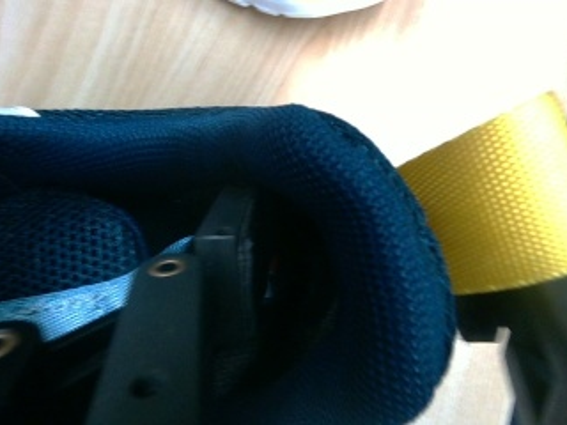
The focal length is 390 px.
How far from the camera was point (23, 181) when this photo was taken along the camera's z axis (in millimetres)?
105

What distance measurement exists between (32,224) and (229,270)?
0.058 metres

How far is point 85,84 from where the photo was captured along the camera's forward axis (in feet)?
0.507

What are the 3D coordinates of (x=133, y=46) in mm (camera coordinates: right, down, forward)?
(-60, -66, 159)

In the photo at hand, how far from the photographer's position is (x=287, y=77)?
0.162 metres

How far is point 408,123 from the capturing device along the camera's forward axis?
0.162 m

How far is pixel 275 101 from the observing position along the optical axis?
0.159 m

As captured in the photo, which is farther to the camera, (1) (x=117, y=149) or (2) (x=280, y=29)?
(2) (x=280, y=29)

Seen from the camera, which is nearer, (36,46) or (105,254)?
(105,254)

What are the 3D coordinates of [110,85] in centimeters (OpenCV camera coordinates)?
(-6.7, -4.9, 15.5)

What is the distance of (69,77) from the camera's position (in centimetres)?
15.5

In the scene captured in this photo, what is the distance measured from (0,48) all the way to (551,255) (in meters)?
0.192

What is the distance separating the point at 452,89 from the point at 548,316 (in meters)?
0.134

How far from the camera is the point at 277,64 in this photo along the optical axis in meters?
0.162

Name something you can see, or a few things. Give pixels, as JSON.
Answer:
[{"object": "navy mesh collar", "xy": [365, 231]}]

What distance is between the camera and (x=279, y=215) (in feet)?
0.329

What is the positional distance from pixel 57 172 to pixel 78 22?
0.088 meters

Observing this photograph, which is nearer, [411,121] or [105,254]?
[105,254]
